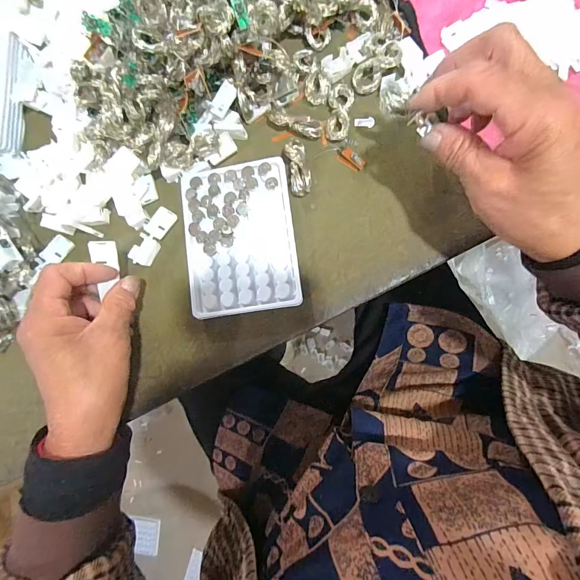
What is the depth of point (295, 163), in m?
0.298
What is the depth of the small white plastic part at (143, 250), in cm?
31.6
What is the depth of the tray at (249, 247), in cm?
30.3
